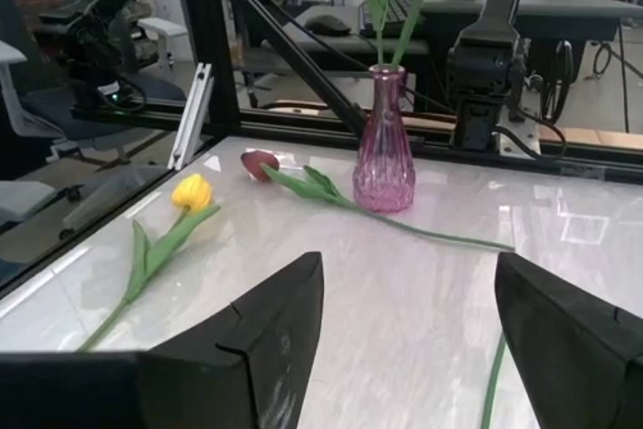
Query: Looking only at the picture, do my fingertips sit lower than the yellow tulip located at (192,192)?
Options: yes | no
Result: yes
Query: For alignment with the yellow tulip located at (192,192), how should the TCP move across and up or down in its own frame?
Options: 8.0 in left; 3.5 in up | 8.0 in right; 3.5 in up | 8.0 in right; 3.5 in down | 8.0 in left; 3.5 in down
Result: 8.0 in left; 3.5 in down
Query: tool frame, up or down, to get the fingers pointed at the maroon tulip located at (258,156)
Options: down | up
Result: down
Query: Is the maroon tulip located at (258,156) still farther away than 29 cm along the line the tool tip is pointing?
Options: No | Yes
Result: Yes
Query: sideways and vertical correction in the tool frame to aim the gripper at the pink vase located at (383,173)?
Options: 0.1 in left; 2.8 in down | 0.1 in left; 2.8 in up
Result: 0.1 in left; 2.8 in down
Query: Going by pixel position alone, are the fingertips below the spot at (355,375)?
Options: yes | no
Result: no
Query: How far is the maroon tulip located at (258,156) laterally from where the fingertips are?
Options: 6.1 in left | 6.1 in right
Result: 6.1 in left
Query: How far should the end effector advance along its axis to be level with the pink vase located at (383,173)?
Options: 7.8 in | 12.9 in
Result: 12.9 in
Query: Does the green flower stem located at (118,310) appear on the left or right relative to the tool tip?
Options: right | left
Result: left
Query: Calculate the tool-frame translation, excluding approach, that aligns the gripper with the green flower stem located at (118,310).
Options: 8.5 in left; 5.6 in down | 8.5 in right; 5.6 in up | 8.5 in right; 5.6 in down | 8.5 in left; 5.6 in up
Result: 8.5 in left; 5.6 in down
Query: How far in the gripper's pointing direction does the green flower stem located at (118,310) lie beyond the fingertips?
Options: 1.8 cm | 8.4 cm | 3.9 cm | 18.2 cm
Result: 18.2 cm
